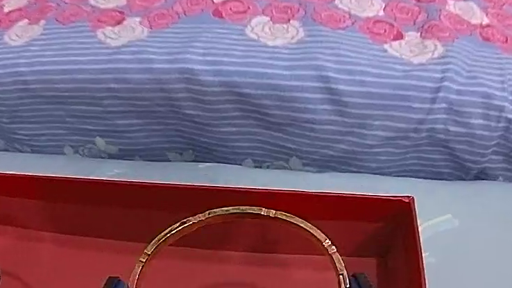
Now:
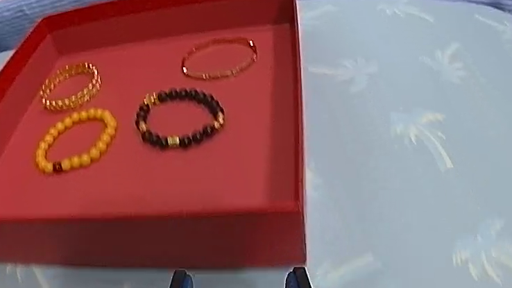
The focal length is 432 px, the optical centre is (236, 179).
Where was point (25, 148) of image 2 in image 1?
out of view
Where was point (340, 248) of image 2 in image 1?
out of view
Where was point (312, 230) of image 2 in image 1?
out of view
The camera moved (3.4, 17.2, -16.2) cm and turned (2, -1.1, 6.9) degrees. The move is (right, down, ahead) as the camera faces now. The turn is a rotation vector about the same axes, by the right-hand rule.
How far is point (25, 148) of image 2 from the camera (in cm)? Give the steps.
Match in image 1: out of view, so can't triangulate
Depth ~ 31.3 cm
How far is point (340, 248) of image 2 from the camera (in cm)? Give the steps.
Match in image 1: out of view, so can't triangulate
Depth ~ 21.4 cm
